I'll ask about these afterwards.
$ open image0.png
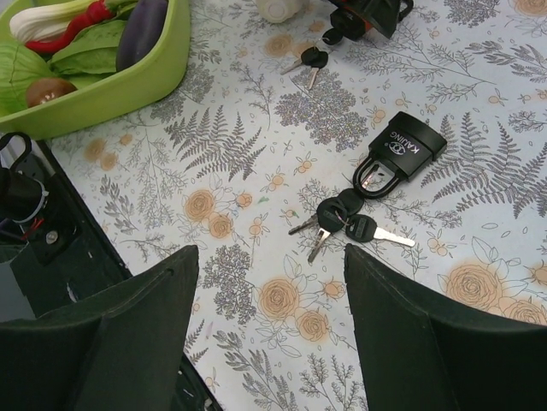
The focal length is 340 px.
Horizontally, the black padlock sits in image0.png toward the right.
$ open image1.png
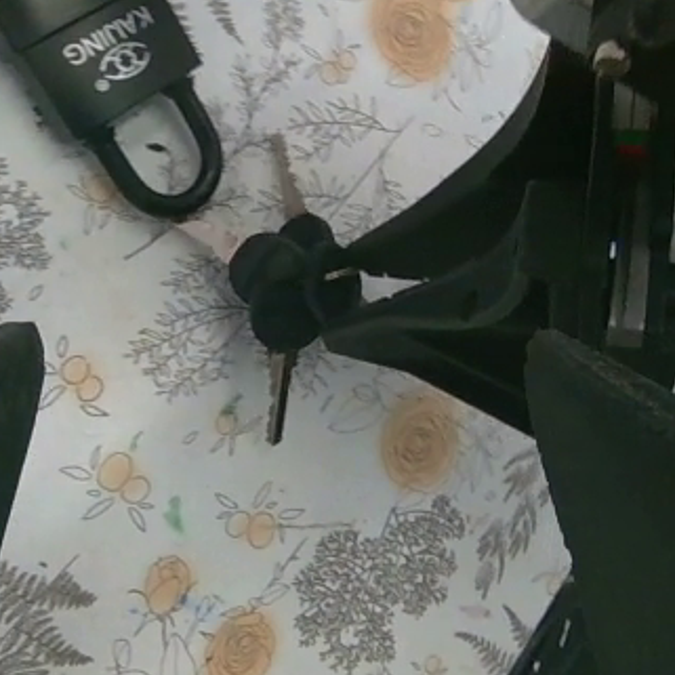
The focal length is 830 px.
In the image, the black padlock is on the left.
